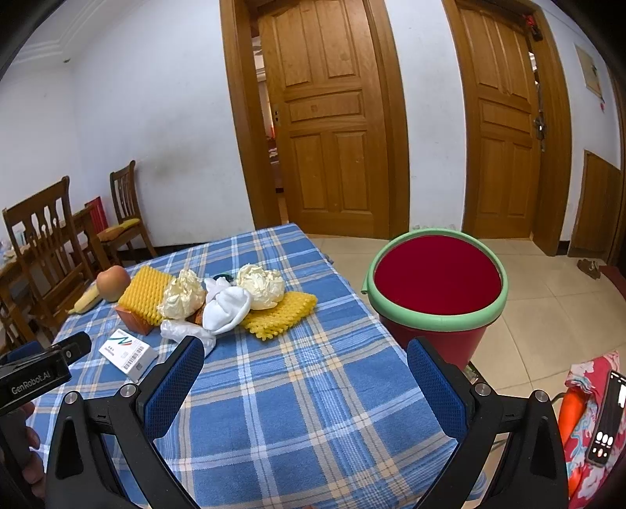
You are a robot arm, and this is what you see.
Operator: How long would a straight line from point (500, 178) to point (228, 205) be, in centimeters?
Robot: 196.1 centimeters
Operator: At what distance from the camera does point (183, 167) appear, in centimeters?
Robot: About 143.3 centimeters.
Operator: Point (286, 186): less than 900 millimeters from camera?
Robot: no
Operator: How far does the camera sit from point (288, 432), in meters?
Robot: I'd estimate 0.160 meters.
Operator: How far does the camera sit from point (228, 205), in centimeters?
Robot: 153.7 centimeters, roughly.
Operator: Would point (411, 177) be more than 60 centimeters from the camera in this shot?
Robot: yes
